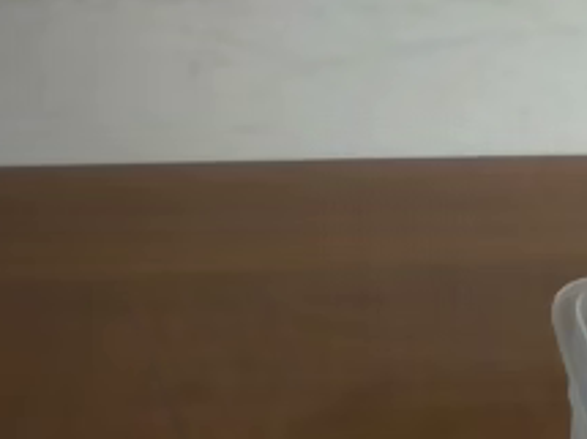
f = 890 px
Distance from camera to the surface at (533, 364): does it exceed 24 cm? Yes
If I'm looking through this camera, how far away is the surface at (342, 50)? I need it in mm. Approx. 595 mm
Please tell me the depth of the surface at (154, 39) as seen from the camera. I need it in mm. Approx. 597 mm
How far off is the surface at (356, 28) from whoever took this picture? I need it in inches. Approx. 23.1 in
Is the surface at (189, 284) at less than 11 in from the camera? No
